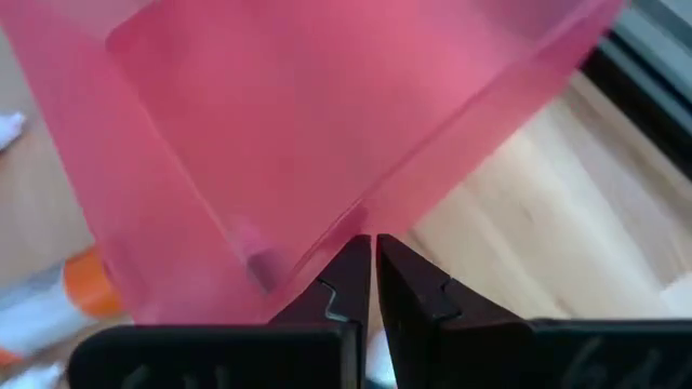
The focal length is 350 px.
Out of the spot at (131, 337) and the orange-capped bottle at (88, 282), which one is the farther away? The farther one is the orange-capped bottle at (88, 282).
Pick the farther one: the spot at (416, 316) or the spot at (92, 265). The spot at (92, 265), it's more distant.
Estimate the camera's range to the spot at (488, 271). Somewhere near 6.8 inches.
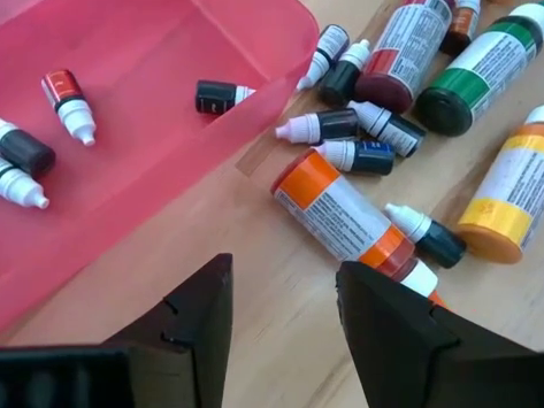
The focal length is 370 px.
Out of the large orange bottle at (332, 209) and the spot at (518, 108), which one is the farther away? The farther one is the spot at (518, 108).
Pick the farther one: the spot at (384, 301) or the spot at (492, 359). The spot at (384, 301), it's more distant.
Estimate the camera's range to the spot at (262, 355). Somewhere near 7.9 inches.
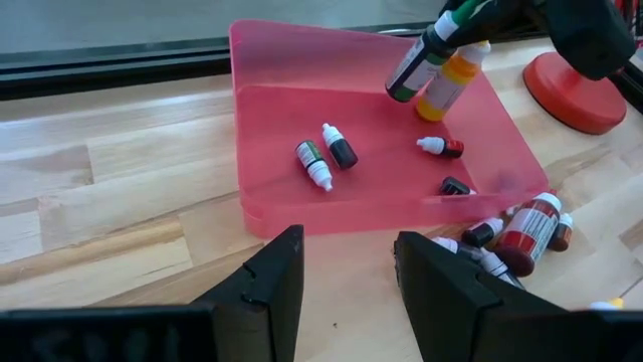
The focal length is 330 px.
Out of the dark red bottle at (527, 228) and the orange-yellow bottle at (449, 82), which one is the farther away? The farther one is the orange-yellow bottle.
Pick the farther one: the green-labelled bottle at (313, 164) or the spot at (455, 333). The green-labelled bottle at (313, 164), it's more distant.
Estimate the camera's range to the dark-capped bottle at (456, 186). Somewhere near 12.2 inches.
